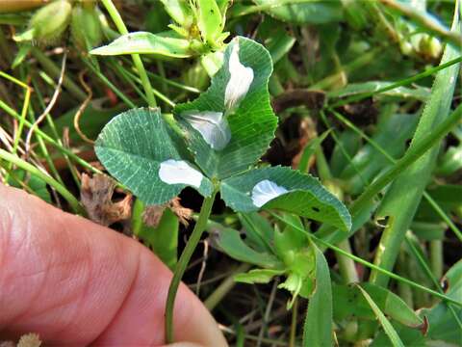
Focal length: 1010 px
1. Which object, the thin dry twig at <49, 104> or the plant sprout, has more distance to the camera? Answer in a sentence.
From the camera's viewpoint, the farther of the thin dry twig at <49, 104> and the plant sprout is the thin dry twig.
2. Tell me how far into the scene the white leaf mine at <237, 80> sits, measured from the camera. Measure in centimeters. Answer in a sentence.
The distance from the camera to the white leaf mine at <237, 80> comes out to 14.1 cm.
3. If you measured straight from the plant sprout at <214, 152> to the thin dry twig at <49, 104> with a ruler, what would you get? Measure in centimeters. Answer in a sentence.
The direct distance between the plant sprout at <214, 152> and the thin dry twig at <49, 104> works out to 5.2 cm.
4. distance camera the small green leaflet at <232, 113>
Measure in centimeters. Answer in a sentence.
The small green leaflet at <232, 113> lies at roughly 14.4 cm from the camera.
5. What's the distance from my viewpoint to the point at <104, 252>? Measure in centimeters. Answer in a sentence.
Seen from the camera, the point at <104, 252> lies at a depth of 16.5 cm.
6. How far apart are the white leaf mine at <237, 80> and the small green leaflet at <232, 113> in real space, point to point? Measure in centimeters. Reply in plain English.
Straight-line distance, the white leaf mine at <237, 80> to the small green leaflet at <232, 113>: 0.5 cm.
